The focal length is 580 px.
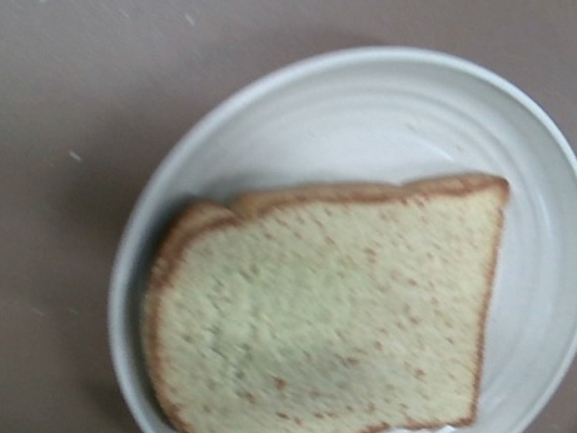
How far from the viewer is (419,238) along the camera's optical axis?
22.4cm

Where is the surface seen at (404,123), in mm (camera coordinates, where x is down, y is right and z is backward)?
(-35, 45, -224)

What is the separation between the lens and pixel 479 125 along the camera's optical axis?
227mm

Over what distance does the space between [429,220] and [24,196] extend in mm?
150

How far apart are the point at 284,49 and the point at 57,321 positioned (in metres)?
0.135

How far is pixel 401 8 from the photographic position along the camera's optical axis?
220 millimetres

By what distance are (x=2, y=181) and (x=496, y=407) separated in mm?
233

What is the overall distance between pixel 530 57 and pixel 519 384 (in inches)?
5.79

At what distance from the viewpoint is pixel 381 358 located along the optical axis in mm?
236

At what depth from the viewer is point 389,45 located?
22.3 centimetres

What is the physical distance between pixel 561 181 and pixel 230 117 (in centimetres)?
13.7

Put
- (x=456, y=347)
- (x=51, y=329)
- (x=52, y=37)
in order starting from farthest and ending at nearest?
(x=456, y=347) → (x=51, y=329) → (x=52, y=37)

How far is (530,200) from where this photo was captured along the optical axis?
0.243 meters

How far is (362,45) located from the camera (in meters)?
0.220

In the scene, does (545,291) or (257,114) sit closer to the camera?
(257,114)

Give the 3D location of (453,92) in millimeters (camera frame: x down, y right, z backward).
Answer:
(-46, 62, -217)

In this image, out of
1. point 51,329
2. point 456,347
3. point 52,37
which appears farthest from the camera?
point 456,347

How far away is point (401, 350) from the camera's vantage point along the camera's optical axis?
23.8cm

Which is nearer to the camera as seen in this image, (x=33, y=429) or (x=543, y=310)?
(x=33, y=429)

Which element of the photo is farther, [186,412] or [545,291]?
[545,291]

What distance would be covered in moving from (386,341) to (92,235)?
12.4cm

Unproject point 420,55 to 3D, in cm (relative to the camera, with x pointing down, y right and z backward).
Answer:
(-5.5, 4.6, -20.2)

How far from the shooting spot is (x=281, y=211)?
20.5 centimetres
